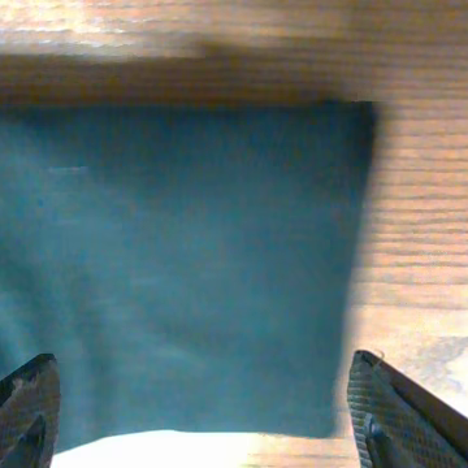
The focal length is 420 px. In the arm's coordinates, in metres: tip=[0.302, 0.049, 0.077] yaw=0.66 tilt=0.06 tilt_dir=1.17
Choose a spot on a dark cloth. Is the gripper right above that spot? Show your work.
Dark cloth: at (120, 238)
Going straight down, the gripper lands at: (192, 246)
Error right in the image ~ -0.028 m
Error up in the image ~ 0.003 m
Image right, in the arm's axes = (cos(yaw), sin(yaw)) = (cos(0.66), sin(0.66)) = (0.790, 0.613)
Image up, in the arm's axes = (-sin(yaw), cos(yaw)) = (-0.613, 0.790)
Move = error right * image right + error up * image up = -0.028 * (0.790, 0.613) + 0.003 * (-0.613, 0.790) = (-0.024, -0.015) m
Target = tip + move = (0.302, 0.049) + (-0.024, -0.015) = (0.278, 0.034) m
Distance to move = sqrt((-0.024)**2 + (-0.015)**2) = 0.028 m
Lined up (within 0.02 m)? 0.028 >= 0.02, so no
